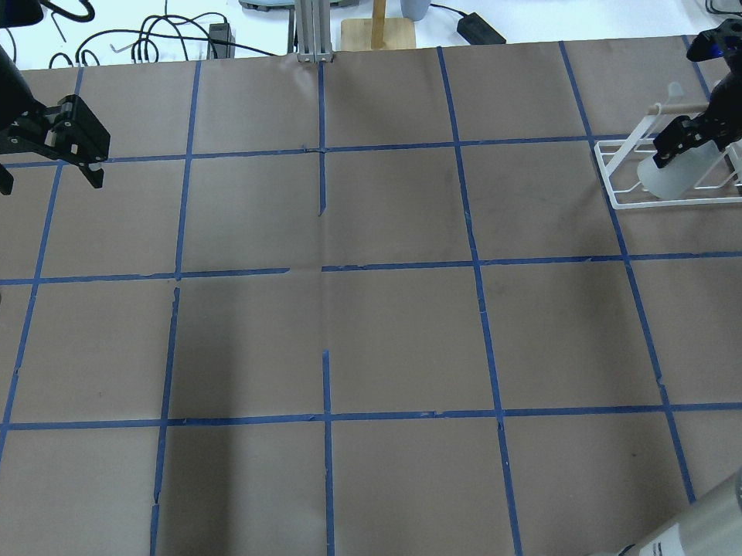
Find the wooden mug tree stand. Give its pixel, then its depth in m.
(378, 32), 1.142 m
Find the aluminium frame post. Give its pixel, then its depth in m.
(313, 17), 0.972 m
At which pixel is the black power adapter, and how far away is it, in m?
(473, 28), 1.164 m
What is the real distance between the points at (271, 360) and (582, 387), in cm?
45.7
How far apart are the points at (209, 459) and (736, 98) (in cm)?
81.1
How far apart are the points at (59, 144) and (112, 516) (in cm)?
52.5
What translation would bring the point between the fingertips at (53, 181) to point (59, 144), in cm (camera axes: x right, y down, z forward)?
3.6, -2.2, -6.5
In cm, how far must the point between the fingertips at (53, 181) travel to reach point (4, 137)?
8.8
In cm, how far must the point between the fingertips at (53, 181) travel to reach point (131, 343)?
37.2
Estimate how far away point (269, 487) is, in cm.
74.9
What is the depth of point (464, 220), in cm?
90.6
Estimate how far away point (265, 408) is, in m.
0.80
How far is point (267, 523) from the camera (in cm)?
73.3
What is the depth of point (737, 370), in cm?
78.3
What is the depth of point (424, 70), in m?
1.04
